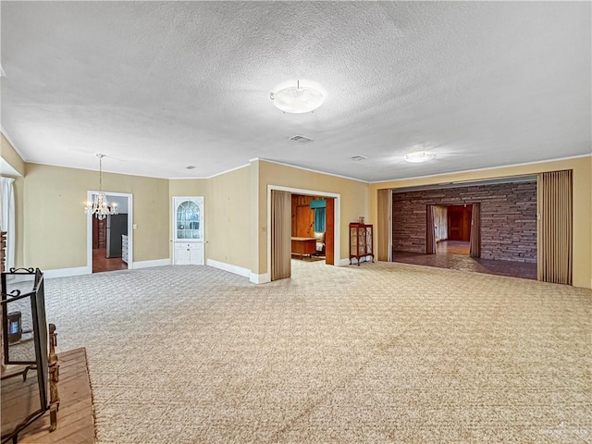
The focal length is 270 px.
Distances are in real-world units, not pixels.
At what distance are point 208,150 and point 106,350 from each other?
11.6 feet

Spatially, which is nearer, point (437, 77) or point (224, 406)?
point (224, 406)

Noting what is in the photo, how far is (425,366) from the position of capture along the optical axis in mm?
2559

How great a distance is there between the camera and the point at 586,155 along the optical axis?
211 inches

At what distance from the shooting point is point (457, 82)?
257 cm

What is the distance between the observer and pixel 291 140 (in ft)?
14.5

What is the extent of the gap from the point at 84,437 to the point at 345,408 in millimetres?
1753

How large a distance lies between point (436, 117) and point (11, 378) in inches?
200

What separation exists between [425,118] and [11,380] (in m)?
4.99

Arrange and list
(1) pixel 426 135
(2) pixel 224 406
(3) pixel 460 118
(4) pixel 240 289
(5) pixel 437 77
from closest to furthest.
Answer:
1. (2) pixel 224 406
2. (5) pixel 437 77
3. (3) pixel 460 118
4. (1) pixel 426 135
5. (4) pixel 240 289

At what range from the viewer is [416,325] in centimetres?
356

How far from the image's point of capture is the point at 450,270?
7.28 meters

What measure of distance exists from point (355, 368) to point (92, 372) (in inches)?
95.6

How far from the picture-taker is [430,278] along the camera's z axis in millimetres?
6258

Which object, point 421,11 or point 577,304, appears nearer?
point 421,11

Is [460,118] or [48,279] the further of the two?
[48,279]

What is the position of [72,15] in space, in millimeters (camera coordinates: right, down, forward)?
(-1413, -1308, 1714)

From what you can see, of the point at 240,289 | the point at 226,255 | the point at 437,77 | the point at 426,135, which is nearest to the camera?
the point at 437,77

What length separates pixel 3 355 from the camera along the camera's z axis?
2.37 meters

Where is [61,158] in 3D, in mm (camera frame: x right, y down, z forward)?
(-5008, -1353, 5785)

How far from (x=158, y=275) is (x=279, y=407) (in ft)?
18.7

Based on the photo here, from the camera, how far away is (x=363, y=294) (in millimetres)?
5000

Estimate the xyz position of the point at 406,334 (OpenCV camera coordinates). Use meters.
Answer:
(1.34, 1.36, 3.28)
